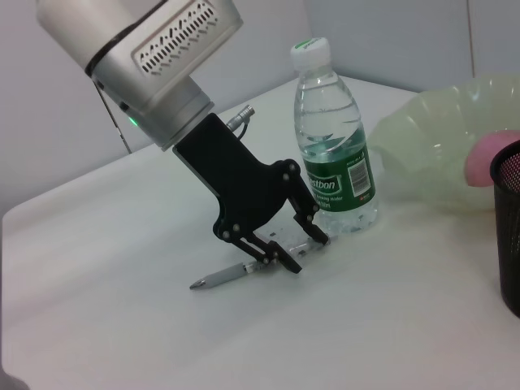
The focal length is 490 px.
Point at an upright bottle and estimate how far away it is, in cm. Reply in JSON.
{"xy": [332, 146], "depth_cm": 42.0}
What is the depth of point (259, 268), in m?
0.460
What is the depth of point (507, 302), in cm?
34.5
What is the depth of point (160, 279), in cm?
49.5
